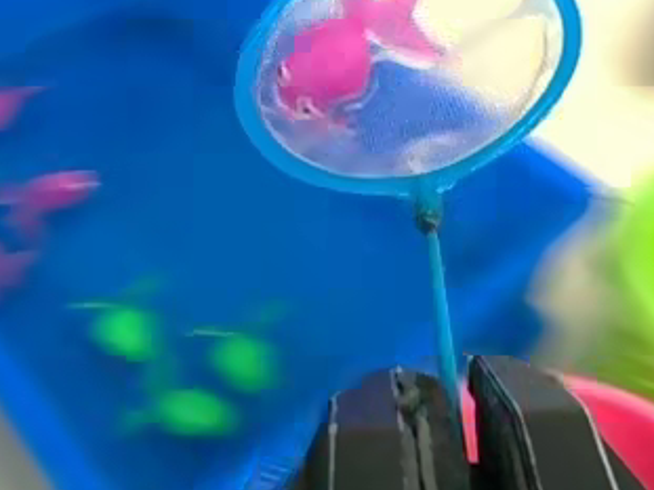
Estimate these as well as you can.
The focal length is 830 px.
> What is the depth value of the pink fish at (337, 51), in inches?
Approx. 7.5in
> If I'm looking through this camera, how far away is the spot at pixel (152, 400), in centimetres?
Approx. 29.0cm
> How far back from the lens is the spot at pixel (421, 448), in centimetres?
Approx. 7.2cm
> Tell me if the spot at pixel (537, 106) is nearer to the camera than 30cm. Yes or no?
Yes
